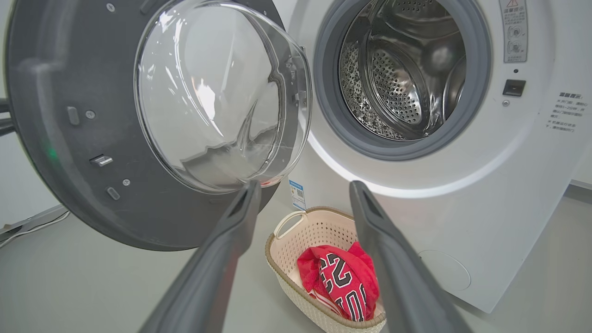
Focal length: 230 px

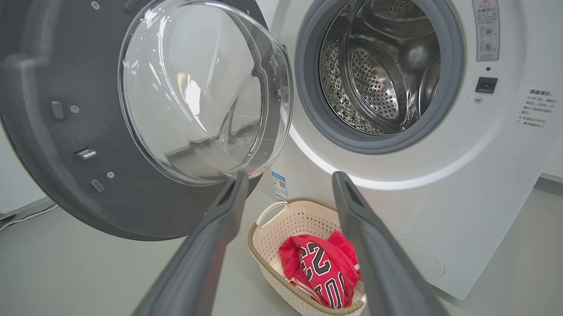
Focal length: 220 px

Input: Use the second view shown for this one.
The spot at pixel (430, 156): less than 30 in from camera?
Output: yes
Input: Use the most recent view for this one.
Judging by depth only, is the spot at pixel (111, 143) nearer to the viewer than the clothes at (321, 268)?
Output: yes
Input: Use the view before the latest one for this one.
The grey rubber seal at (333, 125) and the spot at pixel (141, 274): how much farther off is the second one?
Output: About 4.6 in further away.
